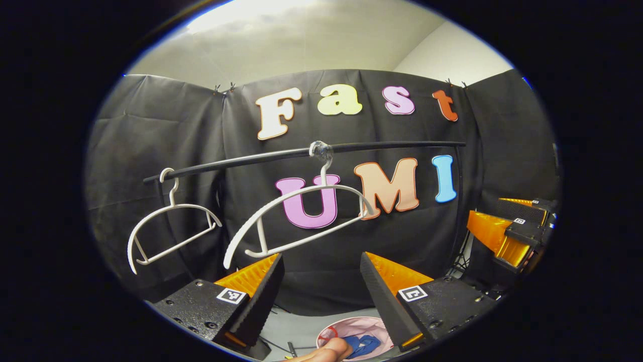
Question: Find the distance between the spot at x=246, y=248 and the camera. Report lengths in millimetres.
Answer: around 736 millimetres

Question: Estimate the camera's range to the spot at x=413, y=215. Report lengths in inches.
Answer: around 27.7 inches

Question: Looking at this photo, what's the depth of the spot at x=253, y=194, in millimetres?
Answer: around 777 millimetres

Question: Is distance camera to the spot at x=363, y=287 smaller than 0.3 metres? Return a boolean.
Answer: false

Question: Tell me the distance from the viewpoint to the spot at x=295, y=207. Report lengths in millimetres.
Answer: around 767 millimetres

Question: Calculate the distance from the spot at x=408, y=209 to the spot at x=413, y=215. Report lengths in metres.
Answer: around 0.055 metres

